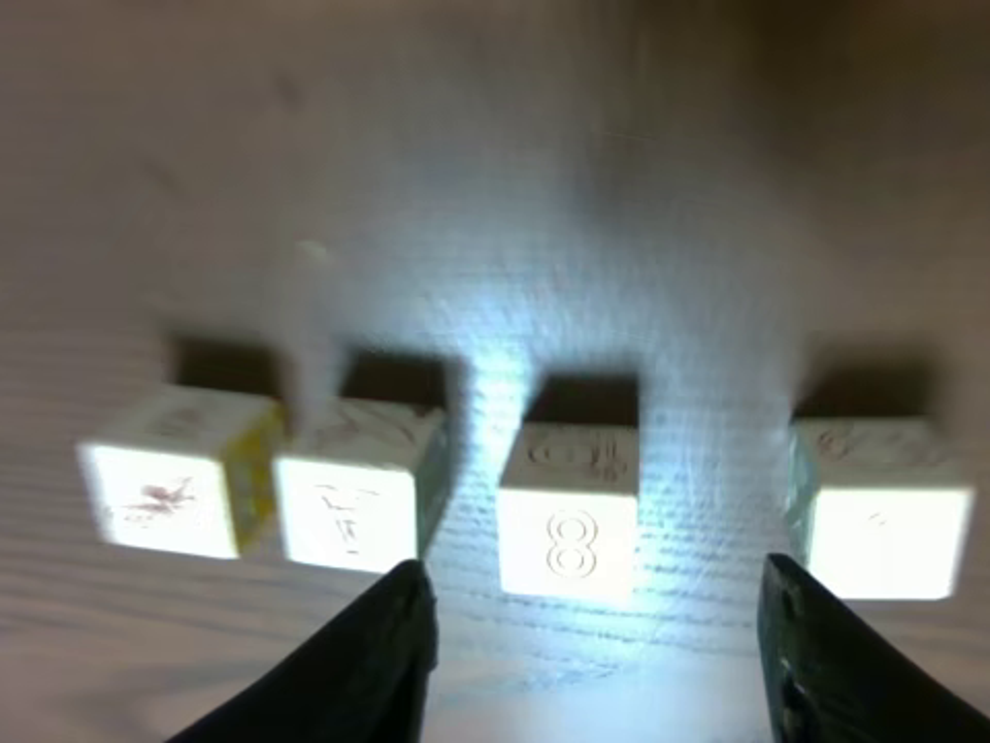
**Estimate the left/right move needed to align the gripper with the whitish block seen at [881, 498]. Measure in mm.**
63 mm to the right.

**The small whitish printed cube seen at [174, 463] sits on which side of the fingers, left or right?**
Left.

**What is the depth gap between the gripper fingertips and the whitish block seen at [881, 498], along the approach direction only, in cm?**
Approx. 4.6 cm.

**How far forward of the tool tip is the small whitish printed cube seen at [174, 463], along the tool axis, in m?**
Approx. 0.058 m.

